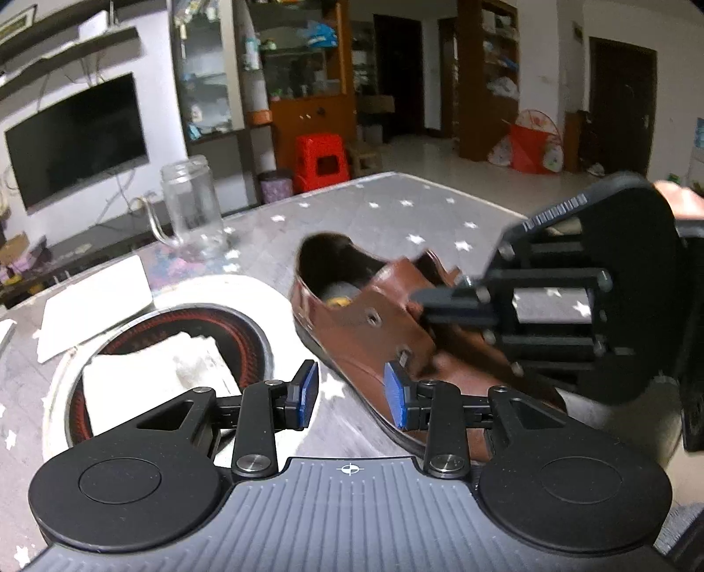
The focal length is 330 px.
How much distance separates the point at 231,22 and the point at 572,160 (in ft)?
12.552

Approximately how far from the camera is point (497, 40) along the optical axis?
270.6 cm

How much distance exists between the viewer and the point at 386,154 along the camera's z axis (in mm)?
3595

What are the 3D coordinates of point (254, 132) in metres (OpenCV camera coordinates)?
(-0.650, -1.062, 1.990)

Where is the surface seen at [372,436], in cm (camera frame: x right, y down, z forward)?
(1.5, 10.2, 21.1)

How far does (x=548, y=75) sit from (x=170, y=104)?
3.847 metres

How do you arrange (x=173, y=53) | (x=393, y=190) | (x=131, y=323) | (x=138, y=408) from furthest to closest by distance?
(x=173, y=53) → (x=393, y=190) → (x=131, y=323) → (x=138, y=408)

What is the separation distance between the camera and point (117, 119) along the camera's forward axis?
150.7cm

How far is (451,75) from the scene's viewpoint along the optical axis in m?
3.657

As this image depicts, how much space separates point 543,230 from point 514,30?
446.4cm

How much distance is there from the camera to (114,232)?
162.1 centimetres

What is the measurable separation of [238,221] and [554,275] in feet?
1.690

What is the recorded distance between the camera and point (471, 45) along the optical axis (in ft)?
9.014

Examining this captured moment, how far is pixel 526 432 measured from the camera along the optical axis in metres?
0.065

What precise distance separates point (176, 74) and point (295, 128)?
1004mm

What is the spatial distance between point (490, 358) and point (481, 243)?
0.281m

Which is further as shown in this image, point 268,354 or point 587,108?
point 587,108

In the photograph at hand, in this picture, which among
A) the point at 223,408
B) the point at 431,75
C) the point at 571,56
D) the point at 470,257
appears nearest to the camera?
the point at 223,408

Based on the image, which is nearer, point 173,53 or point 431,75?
point 173,53

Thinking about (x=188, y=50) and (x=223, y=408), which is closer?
(x=223, y=408)

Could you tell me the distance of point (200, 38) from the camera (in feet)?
4.426

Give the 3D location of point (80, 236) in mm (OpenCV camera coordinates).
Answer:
(-1819, -353, 1650)

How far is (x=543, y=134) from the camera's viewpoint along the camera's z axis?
2.897m
